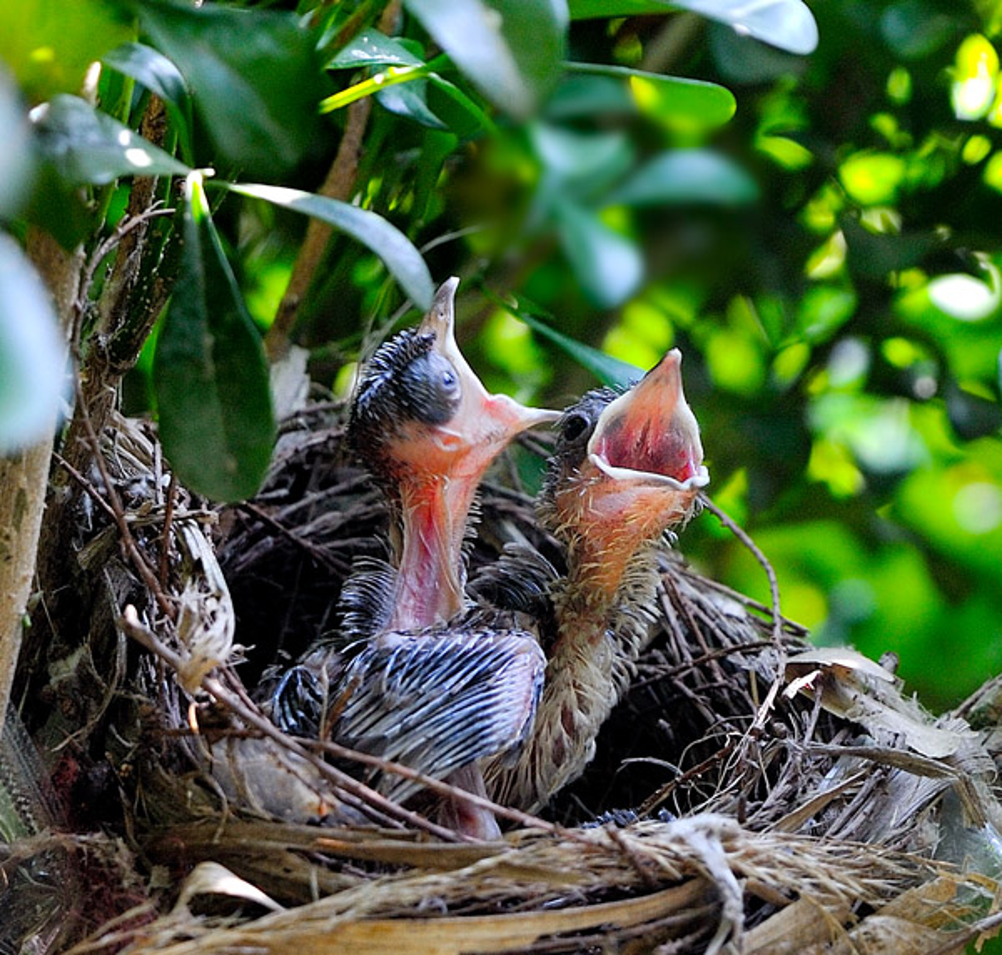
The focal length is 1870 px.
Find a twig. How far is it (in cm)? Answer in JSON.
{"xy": [443, 788], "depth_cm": 22.4}
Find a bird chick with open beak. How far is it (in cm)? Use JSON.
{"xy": [425, 580], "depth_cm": 28.3}
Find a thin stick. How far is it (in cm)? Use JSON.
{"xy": [774, 608], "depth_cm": 30.0}
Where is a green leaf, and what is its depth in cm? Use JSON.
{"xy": [211, 371], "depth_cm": 21.4}
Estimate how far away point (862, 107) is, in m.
0.35
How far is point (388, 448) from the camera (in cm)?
28.2
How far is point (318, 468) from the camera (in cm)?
33.4
